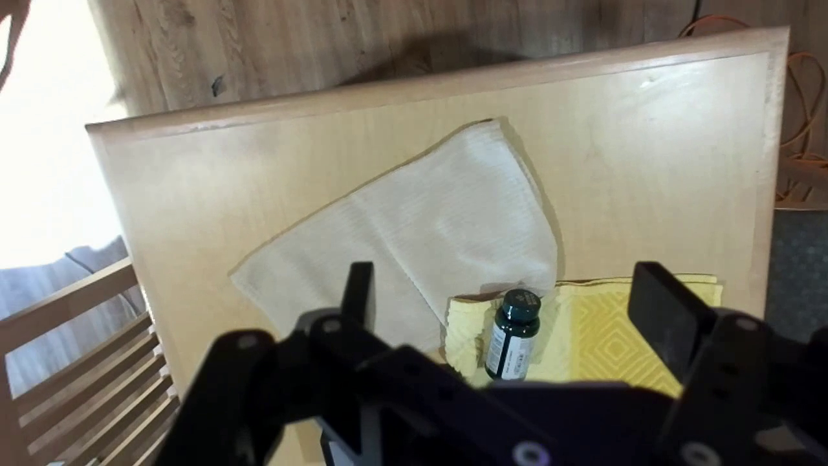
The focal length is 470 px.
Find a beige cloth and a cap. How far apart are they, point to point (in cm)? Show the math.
Beige cloth: pixel (447, 224), depth: about 53.9 cm
Cap: pixel (521, 301), depth: about 53.1 cm
Gap in the image plane: about 12.0 cm
Depth gap = 53.9 - 53.1 = 0.8 cm
Total distance = sqrt(gap in the image plane^2 + depth gap^2) = sqrt(12.0^2 + 0.8^2) = 12.0 cm
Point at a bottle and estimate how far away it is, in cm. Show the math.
Pixel: (515, 327)
Edge pixels: (492, 330), (533, 340)
Apparent span = sqrt((533 - 492)^2 + (340 - 330)^2) = 42 px
Actual span: about 4.6 cm
Distance from the camera = focal length * actual span / apparent span = 470 * 4.6 / 42 = 51.5 cm
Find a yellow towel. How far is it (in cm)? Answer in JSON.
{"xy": [590, 345], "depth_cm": 58.8}
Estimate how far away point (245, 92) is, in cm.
126.7
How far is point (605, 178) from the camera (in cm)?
51.9
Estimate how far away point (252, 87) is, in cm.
126.1
